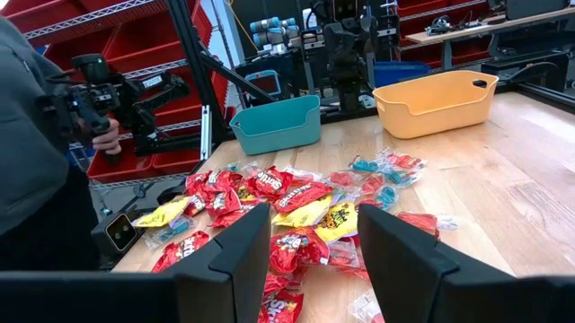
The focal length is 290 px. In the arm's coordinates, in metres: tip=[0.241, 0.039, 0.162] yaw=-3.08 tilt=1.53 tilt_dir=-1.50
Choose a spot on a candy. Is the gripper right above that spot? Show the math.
Candy: at (298, 248)
Spot straight below the gripper: below the picture
Offset right in the picture ≈ -0.032 m
Offset up in the picture ≈ 0.142 m
Picture right, in the arm's axes = (cos(yaw), sin(yaw)) = (cos(-3.08), sin(-3.08)) = (-0.998, -0.062)
Picture up, in the arm's axes = (-sin(yaw), cos(yaw)) = (0.062, -0.998)
Move = offset right × picture right + offset up × picture up = -0.032 × (-0.998, -0.062) + 0.142 × (0.062, -0.998) = (0.041, -0.140) m
Goal = tip + move = (0.241, 0.039) + (0.041, -0.140) = (0.282, -0.101) m
Length of the move = √(0.041² + (-0.140)²) = 0.146 m
Lined up (within 0.02 m)? 0.146 ≥ 0.02, so no
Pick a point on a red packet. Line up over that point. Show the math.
Red packet: at (182, 247)
Spot straight below the gripper: below the picture
Offset right in the picture ≈ -0.191 m
Offset up in the picture ≈ 0.213 m
Picture right, in the arm's axes = (cos(yaw), sin(yaw)) = (cos(-3.08), sin(-3.08)) = (-0.998, -0.062)
Picture up, in the arm's axes = (-sin(yaw), cos(yaw)) = (0.062, -0.998)
Move = offset right × picture right + offset up × picture up = -0.191 × (-0.998, -0.062) + 0.213 × (0.062, -0.998) = (0.204, -0.201) m
Goal = tip + move = (0.241, 0.039) + (0.204, -0.201) = (0.445, -0.162) m
Length of the move = √(0.204² + (-0.201)²) = 0.286 m
Lined up already (within 0.02 m)? 0.286 ≥ 0.02, so no
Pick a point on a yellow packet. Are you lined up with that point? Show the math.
Yellow packet: at (154, 220)
Spot straight below the gripper: below the picture
Offset right in the picture ≈ -0.258 m
Offset up in the picture ≈ 0.283 m
Picture right, in the arm's axes = (cos(yaw), sin(yaw)) = (cos(-3.08), sin(-3.08)) = (-0.998, -0.062)
Picture up, in the arm's axes = (-sin(yaw), cos(yaw)) = (0.062, -0.998)
Move = offset right × picture right + offset up × picture up = -0.258 × (-0.998, -0.062) + 0.283 × (0.062, -0.998) = (0.275, -0.266) m
Goal = tip + move = (0.241, 0.039) + (0.275, -0.266) = (0.516, -0.227) m
Length of the move = √(0.275² + (-0.266)²) = 0.383 m
Lined up (within 0.02 m)? 0.383 ≥ 0.02, so no
